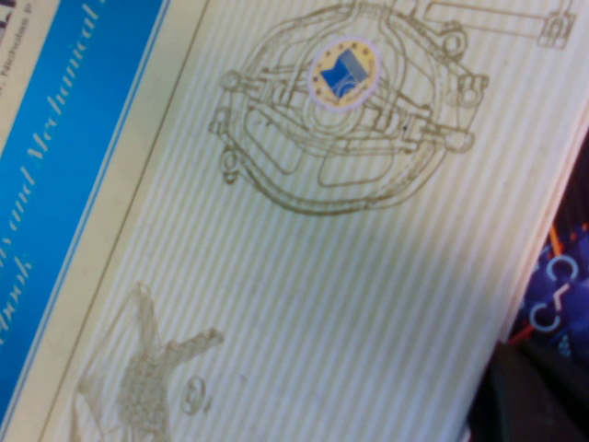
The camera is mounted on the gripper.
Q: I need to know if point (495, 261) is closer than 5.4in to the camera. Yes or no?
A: Yes
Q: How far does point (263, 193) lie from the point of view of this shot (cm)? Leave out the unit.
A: 12.5
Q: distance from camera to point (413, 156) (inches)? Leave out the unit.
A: 4.5
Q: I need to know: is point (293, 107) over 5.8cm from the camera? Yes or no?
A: Yes
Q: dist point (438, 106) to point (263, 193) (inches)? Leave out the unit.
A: 1.6
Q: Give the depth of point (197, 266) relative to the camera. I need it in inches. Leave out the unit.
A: 5.1
